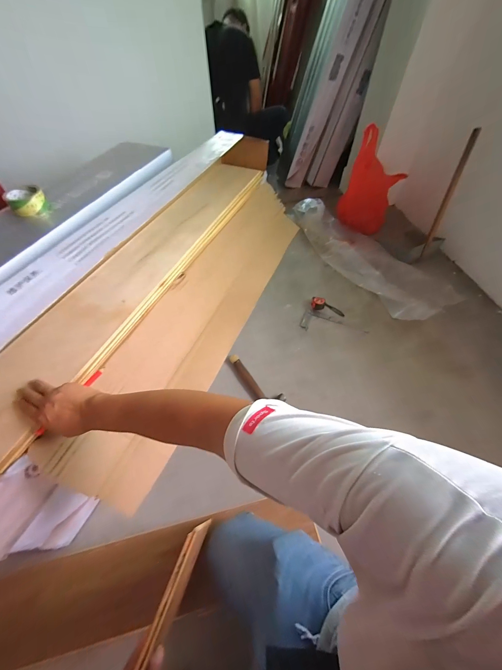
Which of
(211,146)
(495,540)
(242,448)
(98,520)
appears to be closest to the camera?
(495,540)

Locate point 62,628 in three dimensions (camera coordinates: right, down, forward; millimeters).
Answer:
(-588, 914, 799)

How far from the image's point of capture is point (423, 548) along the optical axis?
0.152 m

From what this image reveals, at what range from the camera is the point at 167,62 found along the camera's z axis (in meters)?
0.795

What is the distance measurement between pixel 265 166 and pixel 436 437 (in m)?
1.402

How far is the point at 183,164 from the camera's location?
0.835m

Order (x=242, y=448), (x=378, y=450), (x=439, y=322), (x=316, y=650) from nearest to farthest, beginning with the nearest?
1. (x=378, y=450)
2. (x=242, y=448)
3. (x=316, y=650)
4. (x=439, y=322)

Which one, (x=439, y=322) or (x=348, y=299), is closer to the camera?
(x=439, y=322)

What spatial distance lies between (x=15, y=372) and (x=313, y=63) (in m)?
2.015

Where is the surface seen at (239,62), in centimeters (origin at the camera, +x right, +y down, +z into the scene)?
(-6.5, -155.0, 145.9)

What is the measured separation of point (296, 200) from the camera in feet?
6.253

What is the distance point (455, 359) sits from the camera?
1.074m

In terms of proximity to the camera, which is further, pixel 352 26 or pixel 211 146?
pixel 352 26

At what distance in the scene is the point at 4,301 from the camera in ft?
1.685

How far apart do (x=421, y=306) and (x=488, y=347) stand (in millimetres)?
284

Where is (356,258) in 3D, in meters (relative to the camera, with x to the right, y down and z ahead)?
(0.554, -0.402, 1.350)

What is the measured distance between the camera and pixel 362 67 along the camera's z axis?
1.344 m

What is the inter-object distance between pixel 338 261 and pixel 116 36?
1.203 m

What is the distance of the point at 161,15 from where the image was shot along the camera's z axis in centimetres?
72.9

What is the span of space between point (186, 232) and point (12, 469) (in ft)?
2.341

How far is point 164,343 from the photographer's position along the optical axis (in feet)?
2.276

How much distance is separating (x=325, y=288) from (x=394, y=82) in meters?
1.131
